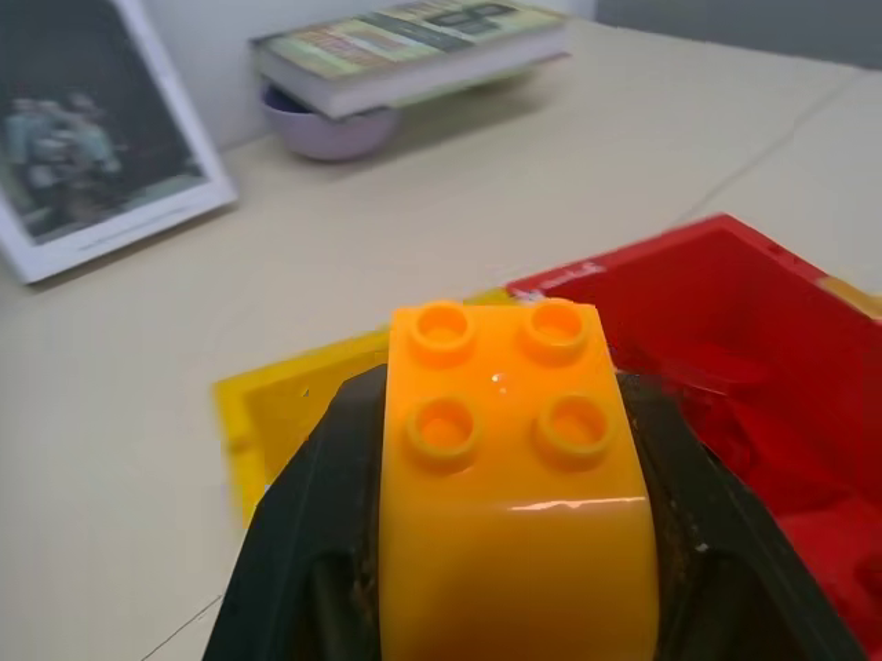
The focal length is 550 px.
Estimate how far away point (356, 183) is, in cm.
46.4
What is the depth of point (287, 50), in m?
0.47
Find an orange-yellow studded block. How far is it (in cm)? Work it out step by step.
Pixel: (518, 543)
Endpoints: (382, 480), (642, 480)
Span in pixels = 642 - 382 = 260 px
Physical span ≈ 3.1 cm
Distance = focal length × physical span / span in pixels = 550 × 3.1 / 260 = 6.6 cm
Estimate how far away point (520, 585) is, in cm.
6.1
